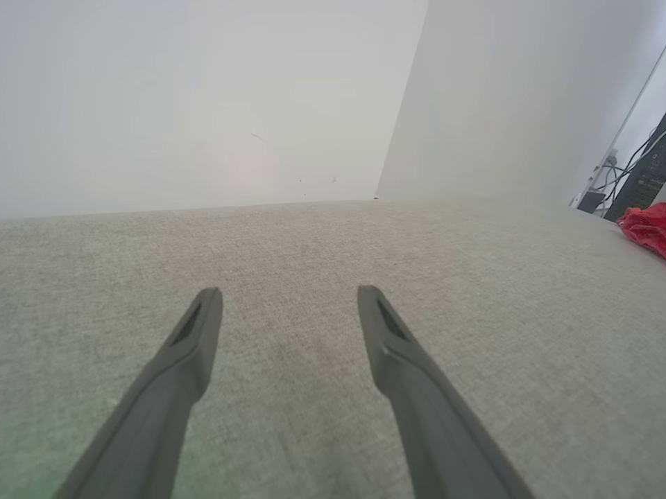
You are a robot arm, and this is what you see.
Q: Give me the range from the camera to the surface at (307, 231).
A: 22.9 centimeters
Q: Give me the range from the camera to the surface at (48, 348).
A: 10.5 centimeters
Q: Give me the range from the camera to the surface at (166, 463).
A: 6.1 centimeters
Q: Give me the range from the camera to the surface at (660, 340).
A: 20.0 centimeters
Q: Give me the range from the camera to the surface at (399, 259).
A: 21.6 centimeters
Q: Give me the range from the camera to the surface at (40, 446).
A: 8.0 centimeters
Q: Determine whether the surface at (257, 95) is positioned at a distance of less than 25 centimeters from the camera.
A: no
